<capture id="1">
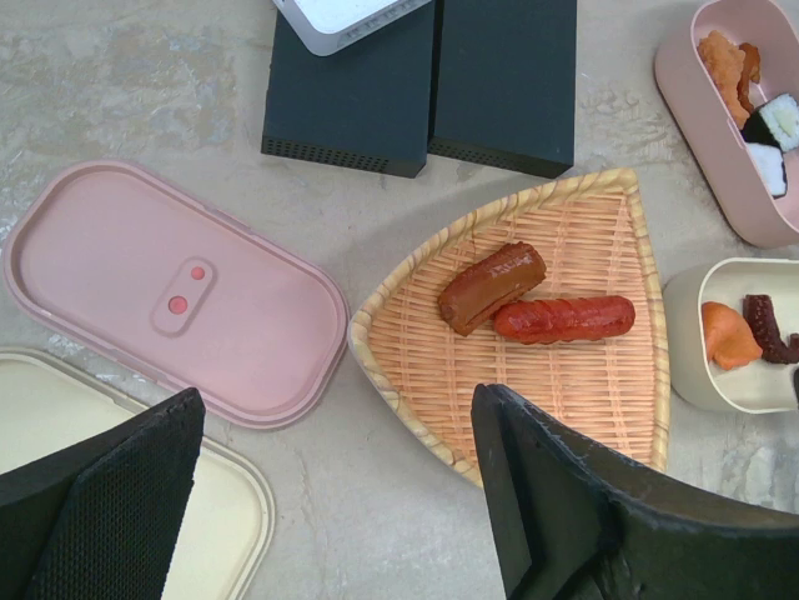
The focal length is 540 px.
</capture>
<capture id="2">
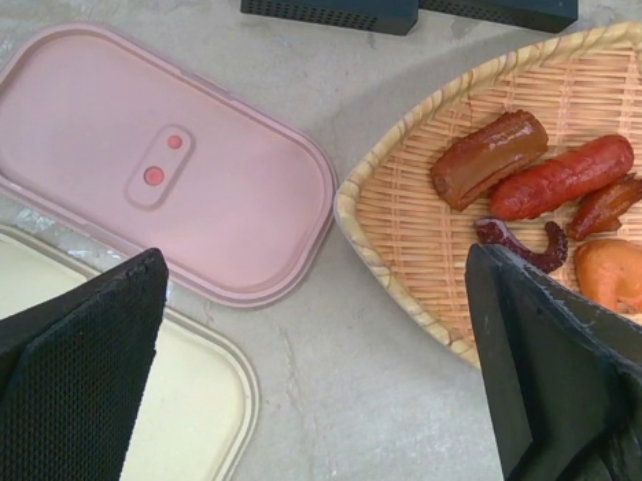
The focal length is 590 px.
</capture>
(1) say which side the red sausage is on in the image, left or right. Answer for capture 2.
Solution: right
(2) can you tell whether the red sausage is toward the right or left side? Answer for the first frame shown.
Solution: right
